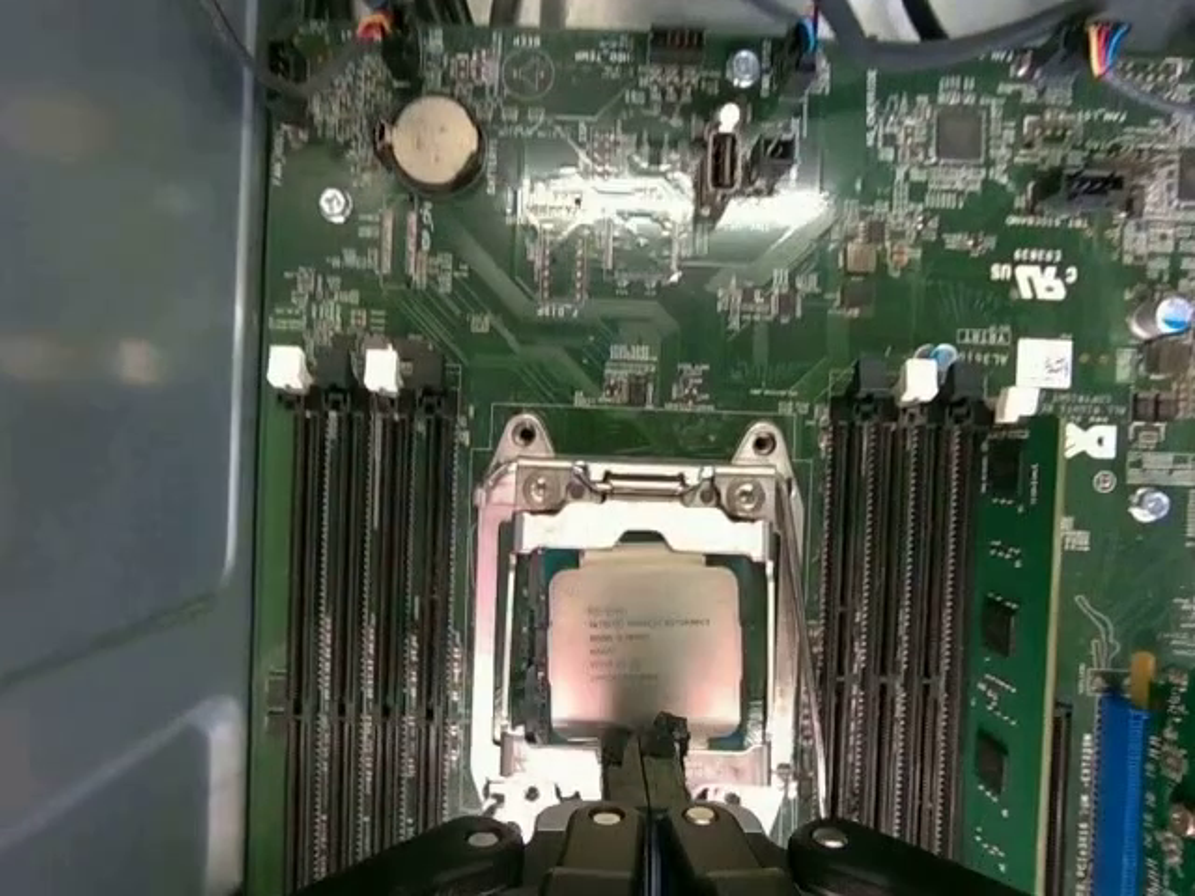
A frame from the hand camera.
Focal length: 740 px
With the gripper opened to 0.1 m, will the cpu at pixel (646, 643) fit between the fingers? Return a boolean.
true
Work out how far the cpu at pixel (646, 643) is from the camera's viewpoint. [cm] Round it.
17 cm
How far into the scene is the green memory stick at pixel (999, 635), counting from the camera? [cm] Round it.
16 cm
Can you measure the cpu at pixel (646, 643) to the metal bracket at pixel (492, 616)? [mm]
37 mm
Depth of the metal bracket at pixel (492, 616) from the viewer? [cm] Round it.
17 cm
